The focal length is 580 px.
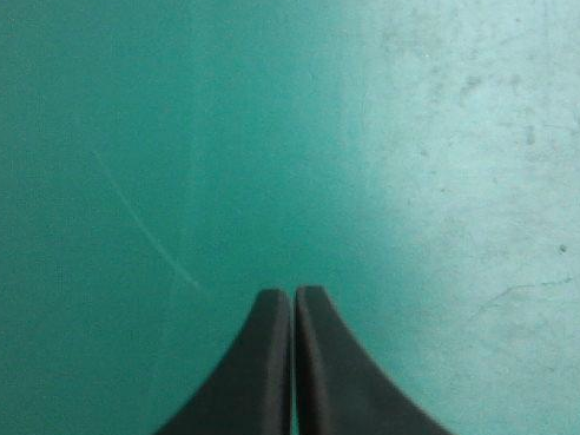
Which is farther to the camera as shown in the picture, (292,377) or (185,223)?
(185,223)

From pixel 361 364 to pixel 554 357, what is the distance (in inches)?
7.72

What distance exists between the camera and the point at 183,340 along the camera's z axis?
0.882 feet

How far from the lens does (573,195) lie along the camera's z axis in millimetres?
247

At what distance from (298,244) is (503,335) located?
95 millimetres

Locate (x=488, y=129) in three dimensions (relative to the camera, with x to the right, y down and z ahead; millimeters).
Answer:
(85, -38, 248)

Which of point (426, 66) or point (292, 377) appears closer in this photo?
point (292, 377)

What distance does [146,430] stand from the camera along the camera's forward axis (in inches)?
10.75

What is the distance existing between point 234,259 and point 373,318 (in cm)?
6.7

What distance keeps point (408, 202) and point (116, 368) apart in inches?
6.01

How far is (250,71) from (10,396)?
7.43 inches

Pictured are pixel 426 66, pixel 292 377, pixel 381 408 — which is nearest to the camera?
pixel 381 408

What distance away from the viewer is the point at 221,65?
0.850 ft

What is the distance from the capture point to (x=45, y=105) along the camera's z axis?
0.270 metres

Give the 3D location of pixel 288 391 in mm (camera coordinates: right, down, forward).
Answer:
(0, 30, 102)

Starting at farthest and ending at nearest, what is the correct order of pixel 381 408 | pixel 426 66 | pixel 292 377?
1. pixel 426 66
2. pixel 292 377
3. pixel 381 408

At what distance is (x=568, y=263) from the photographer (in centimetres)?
24.9

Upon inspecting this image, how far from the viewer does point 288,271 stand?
0.261 meters

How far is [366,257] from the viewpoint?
257 millimetres

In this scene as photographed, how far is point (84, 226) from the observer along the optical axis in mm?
271

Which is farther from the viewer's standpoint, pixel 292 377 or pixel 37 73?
pixel 37 73

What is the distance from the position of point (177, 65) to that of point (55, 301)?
4.85 inches

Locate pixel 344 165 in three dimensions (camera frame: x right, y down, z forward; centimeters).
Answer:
(2.4, -2.3, 25.6)
